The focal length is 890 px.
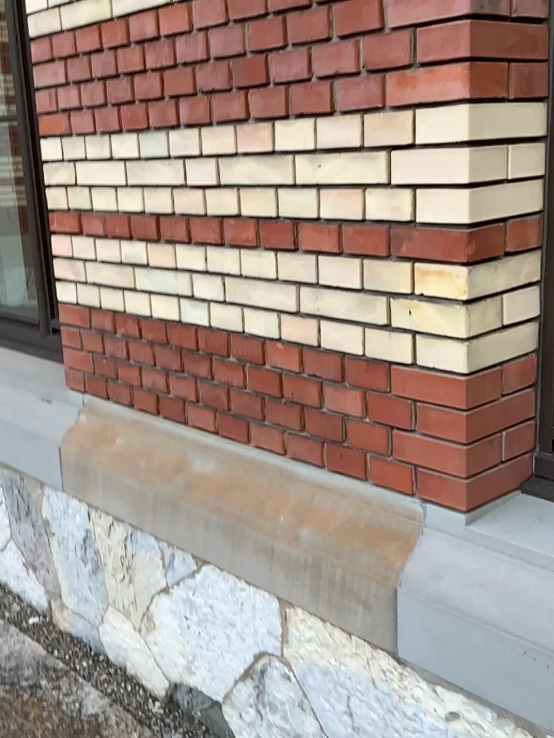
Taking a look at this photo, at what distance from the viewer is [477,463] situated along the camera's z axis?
1812mm

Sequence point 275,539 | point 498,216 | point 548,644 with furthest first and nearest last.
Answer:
1. point 275,539
2. point 498,216
3. point 548,644

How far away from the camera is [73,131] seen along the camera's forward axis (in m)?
2.55

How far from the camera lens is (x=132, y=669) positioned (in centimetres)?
272

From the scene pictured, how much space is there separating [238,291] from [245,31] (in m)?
0.59

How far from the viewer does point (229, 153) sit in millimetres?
2080

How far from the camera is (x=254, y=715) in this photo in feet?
7.51

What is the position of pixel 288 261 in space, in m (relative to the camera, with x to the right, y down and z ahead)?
(0.03, -0.24, 2.00)

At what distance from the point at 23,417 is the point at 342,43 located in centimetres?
184

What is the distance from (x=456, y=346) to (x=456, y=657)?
593 millimetres

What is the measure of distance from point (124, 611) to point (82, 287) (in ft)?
3.24

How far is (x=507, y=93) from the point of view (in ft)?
5.46

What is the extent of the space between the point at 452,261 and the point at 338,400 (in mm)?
435

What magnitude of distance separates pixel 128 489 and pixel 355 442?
2.77ft

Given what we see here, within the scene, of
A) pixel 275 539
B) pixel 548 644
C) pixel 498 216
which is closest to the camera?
pixel 548 644

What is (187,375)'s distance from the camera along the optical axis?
239 cm

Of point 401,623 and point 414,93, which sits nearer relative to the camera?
point 414,93

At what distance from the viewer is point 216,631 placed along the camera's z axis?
2.36m

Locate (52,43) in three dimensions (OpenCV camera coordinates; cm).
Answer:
(-65, -94, 253)

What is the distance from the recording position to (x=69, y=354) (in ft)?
9.43

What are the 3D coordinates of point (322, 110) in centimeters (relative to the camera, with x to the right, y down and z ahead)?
(9, -53, 183)

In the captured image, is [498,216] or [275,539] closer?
[498,216]
